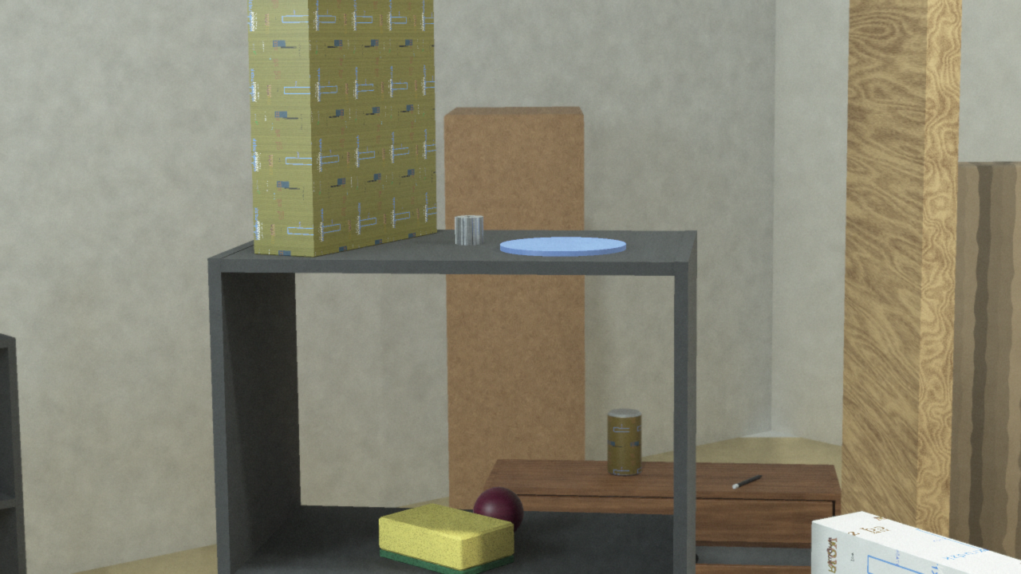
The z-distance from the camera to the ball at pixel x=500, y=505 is 4.9 feet.
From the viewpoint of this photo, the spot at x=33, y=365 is 14.3 feet away.
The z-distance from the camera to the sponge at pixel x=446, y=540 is 4.6 feet.
